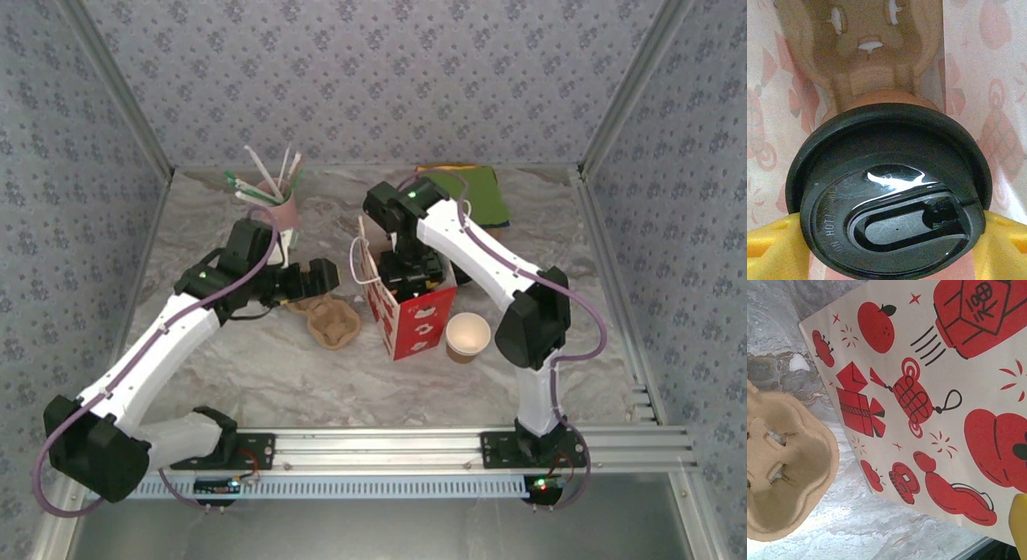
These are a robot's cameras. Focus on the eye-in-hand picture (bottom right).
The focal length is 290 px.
| claw tip to the bag at pixel [966, 375] distance | 10.8 centimeters |
